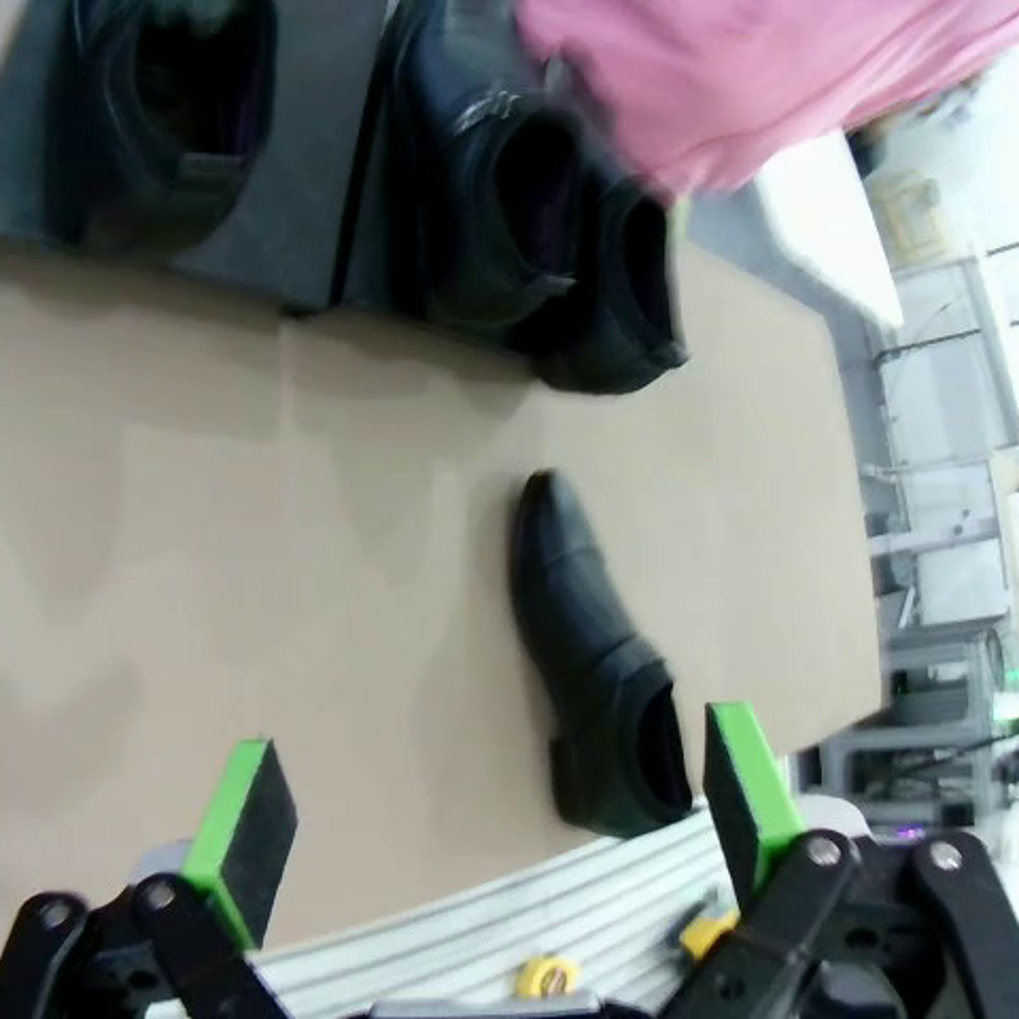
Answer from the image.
depth from camera for the black stand
Report lengths in millimetres. Roughly is fine.
Roughly 290 mm.
Please estimate the real-world length of the loose black shoe, taking its longest visible dimension. Report lengths in millimetres. Roughly is fine.
Roughly 268 mm.
